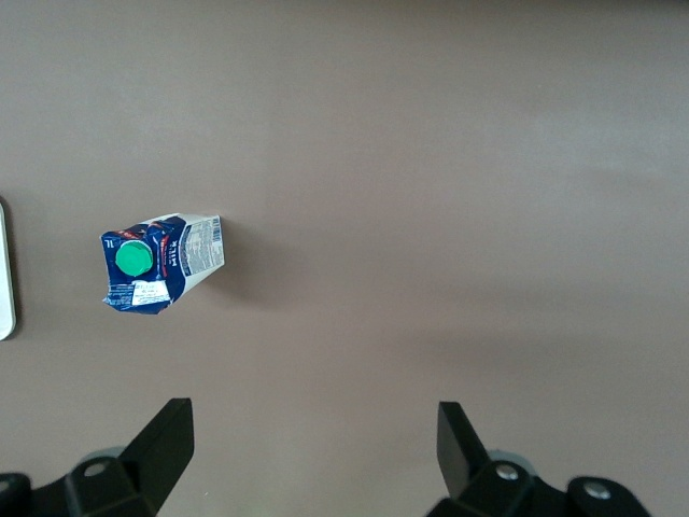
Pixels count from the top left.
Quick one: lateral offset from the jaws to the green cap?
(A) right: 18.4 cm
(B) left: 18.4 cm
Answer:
B
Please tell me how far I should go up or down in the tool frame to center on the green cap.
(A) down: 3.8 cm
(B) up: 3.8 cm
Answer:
B
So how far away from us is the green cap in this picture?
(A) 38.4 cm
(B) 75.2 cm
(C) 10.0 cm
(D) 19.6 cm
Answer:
A
